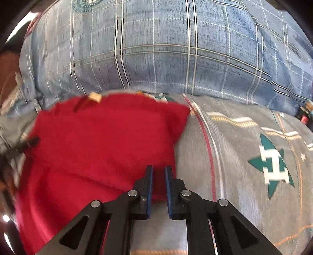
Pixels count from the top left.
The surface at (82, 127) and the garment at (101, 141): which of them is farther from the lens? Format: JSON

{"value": "surface at (82, 127)"}

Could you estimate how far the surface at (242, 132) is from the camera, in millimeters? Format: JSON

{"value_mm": 157}

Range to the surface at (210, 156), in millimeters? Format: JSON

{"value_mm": 139}

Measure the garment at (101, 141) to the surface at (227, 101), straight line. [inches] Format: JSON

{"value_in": 9.8}

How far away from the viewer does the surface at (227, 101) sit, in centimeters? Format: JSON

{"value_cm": 22.1}

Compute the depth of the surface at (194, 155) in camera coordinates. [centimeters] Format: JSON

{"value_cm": 14.4}

